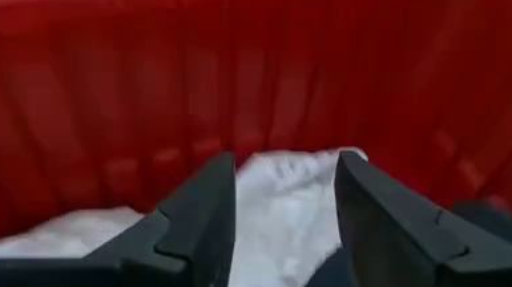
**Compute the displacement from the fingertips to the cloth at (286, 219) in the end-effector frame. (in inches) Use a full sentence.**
The gripper-frame move from the fingertips to the cloth at (286, 219) is 0.9 inches right, 5.4 inches down and 6.7 inches forward.

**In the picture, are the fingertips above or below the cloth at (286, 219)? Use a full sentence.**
In the picture, the fingertips are above the cloth at (286, 219).

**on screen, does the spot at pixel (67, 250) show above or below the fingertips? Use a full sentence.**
The spot at pixel (67, 250) appears below the fingertips in the 2D image.

